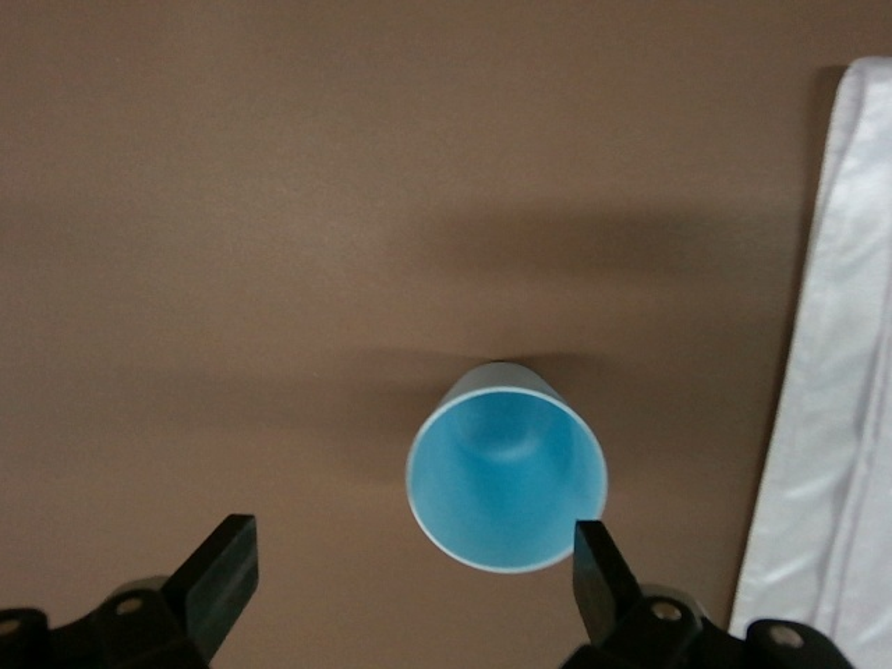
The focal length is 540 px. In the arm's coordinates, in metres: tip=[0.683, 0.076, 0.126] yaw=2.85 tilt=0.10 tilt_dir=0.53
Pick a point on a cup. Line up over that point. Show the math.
Cup: at (508, 468)
Going straight down, the gripper lands at: (446, 422)
Offset right in the picture ≈ 0.032 m
Offset up in the picture ≈ -0.025 m
Picture right, in the arm's axes = (cos(yaw), sin(yaw)) = (cos(2.85), sin(2.85)) = (-0.958, 0.287)
Picture up, in the arm's axes = (-sin(yaw), cos(yaw)) = (-0.287, -0.958)
Move = offset right · picture right + offset up · picture up = 0.032 · (-0.958, 0.287) + (-0.025) · (-0.287, -0.958) = (-0.023, 0.033) m
New position = tip + move = (0.683, 0.076) + (-0.023, 0.033) = (0.660, 0.109) m
Distance to move = √((-0.023)² + 0.033²) = 0.040 m
Lined up before the move (within 0.02 m)? 0.040 ≥ 0.02, so no
